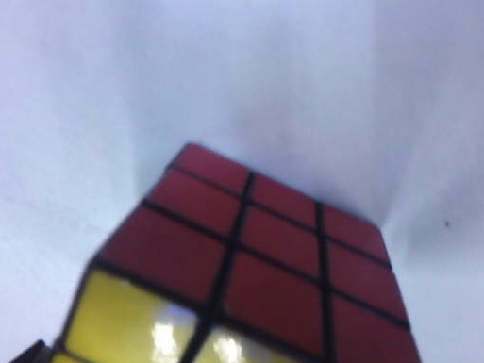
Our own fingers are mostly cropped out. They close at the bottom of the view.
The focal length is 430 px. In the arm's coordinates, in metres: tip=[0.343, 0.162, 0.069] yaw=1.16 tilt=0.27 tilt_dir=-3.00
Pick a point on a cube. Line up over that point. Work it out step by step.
Cube: pixel (237, 291)
Where the gripper would land: (247, 261)
Error right in the image ≈ 0.007 m (as if seen from straight overhead; perspective puts the point's pixel left of the landing spot)
Error up in the image ≈ 0.023 m (as if seen from straight overhead; perspective puts the point's pixel below the landing spot)
Image right, in the arm's axes = (cos(yaw), sin(yaw)) = (cos(1.16), sin(1.16)) = (0.399, 0.917)
Image up, in the arm's axes = (-sin(yaw), cos(yaw)) = (-0.917, 0.399)
Move = error right · image right + error up · image up = 0.007 · (0.399, 0.917) + 0.023 · (-0.917, 0.399) = (-0.018, 0.016) m
New position = tip + move = (0.343, 0.162) + (-0.018, 0.016) = (0.325, 0.178) m
Length of the move = √((-0.018)² + 0.016²) = 0.024 m
Lined up before the move (within 0.02 m)? 0.024 ≥ 0.02, so no
